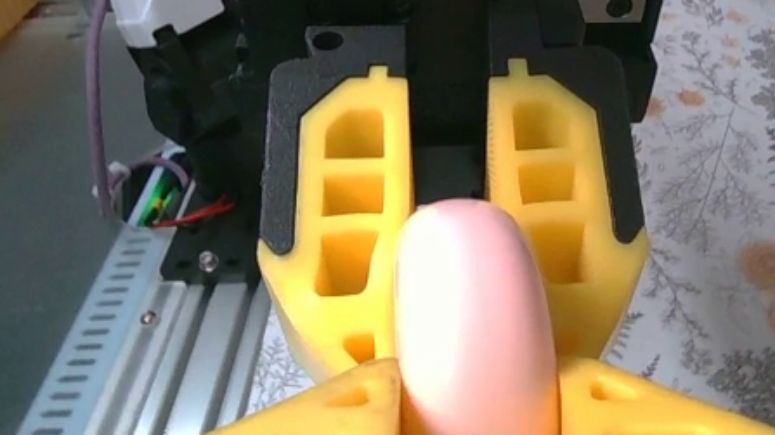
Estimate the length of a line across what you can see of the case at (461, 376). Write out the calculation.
Real size ≈ 1.9 cm
Edges: (402, 380), (558, 370)
Size in the image = √((558 - 402)² + (380 - 370)²) = 156 px
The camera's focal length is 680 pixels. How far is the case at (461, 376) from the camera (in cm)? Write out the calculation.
Depth = focal length · real size / size in the image = 680 · 1.9 / 156 = 8.3 cm
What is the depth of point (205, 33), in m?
0.42
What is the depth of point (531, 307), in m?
0.08
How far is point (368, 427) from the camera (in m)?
0.07
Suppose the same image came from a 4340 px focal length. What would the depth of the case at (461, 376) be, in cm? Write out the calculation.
Depth = focal length · real size / size in the image = 4340 · 1.9 / 156 = 52.9 cm
